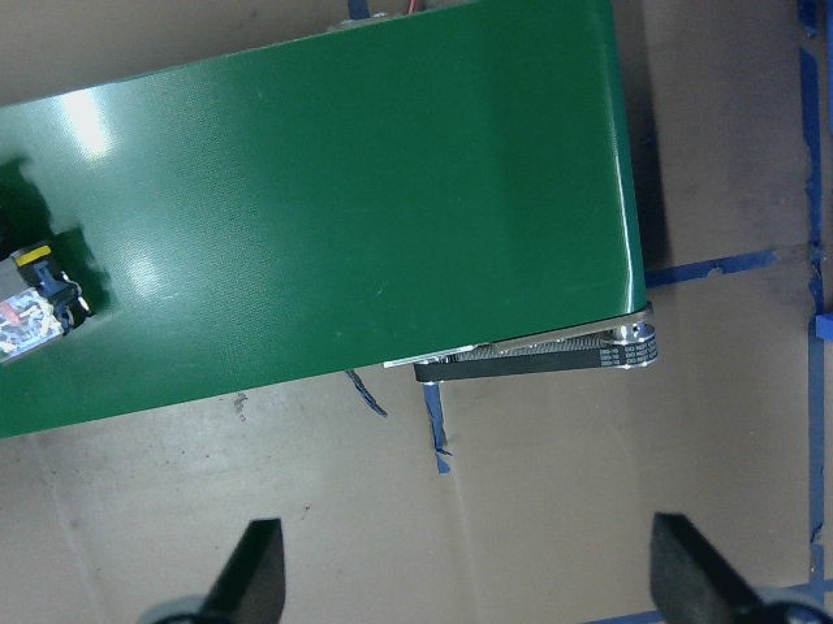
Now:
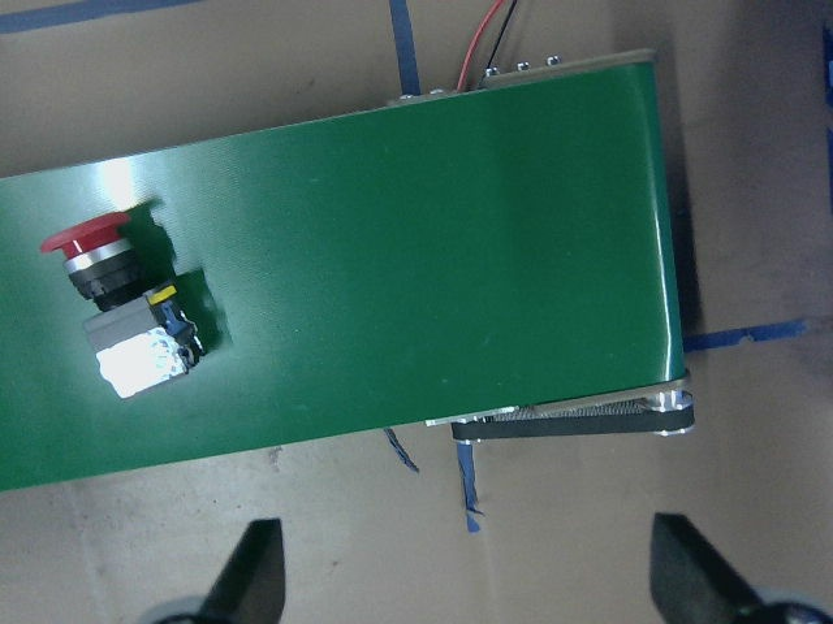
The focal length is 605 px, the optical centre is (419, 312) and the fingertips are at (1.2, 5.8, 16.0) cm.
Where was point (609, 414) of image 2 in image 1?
[571, 349]
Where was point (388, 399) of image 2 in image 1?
[343, 341]
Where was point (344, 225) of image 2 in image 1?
[291, 162]
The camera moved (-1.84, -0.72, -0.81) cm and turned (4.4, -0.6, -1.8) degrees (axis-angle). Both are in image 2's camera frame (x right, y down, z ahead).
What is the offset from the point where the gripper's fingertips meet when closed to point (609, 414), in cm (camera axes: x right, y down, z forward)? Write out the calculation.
In image 1: (571, 349)
Lens distortion: small
With the camera's turn undone = (571, 349) rotated by (-4.4, 0.6, 1.8) degrees = (577, 401)
Disparity in x = 577 − 609 = -32 px
Pixels from centre = 577 − 419 = 158 px
Depth = (focal length × move right − pixels from centre × move ahead) / disparity = (605 × (-1.84) − 158 × (-0.81)) / (-32) = (-1113.2 − (-127.98)) / (-32) = -985.22 / (-32) = 30.8 cm
Right of the camera = (x − centre x) × depth / focal length = (609 − 419) × 30.8 / 605 = 9.7 cm
Down from the camera = (y − centre y) × depth / focal length = (414 − 312) × 30.8 / 605 = 5.2 cm
Offset = (right, down, depth) − fingertips = (9.7, 5.2, 30.8) − (1.2, 5.8, 16.0) = (8.5, -0.6, 14.8) cm
Between the fingers? no
